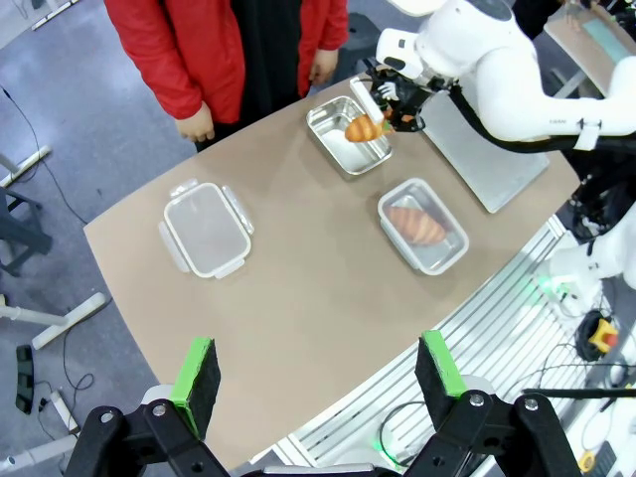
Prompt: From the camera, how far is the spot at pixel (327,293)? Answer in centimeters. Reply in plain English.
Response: Along the camera's viewing axis, the spot at pixel (327,293) is 70.0 cm out.

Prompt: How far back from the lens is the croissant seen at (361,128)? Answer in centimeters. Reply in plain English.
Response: The estimated depth of the croissant seen at (361,128) from the camera is 64.2 cm.

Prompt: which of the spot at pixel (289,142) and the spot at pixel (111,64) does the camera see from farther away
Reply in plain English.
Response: Seen from the camera, of the spot at pixel (289,142) and the spot at pixel (111,64) the further one is the spot at pixel (111,64).

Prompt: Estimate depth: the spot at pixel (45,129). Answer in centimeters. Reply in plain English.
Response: From where the picture was taken, the spot at pixel (45,129) is about 165.1 cm away.

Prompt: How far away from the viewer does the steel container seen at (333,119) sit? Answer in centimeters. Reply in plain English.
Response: From the lens, the steel container seen at (333,119) is about 80.5 cm away.

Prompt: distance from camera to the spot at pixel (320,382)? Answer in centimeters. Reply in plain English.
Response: The spot at pixel (320,382) appears at a camera distance of 65.1 cm.

